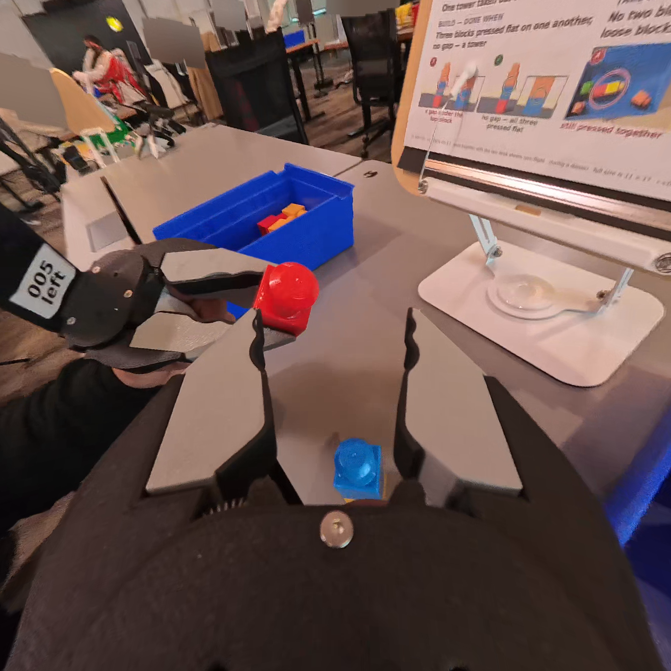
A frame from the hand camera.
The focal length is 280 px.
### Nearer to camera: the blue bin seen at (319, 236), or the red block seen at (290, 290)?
Pretty sure it's the red block.

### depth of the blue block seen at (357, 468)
About 0.180m from the camera.

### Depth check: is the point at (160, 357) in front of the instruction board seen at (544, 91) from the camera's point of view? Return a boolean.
True

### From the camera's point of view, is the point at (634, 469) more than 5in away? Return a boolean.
True

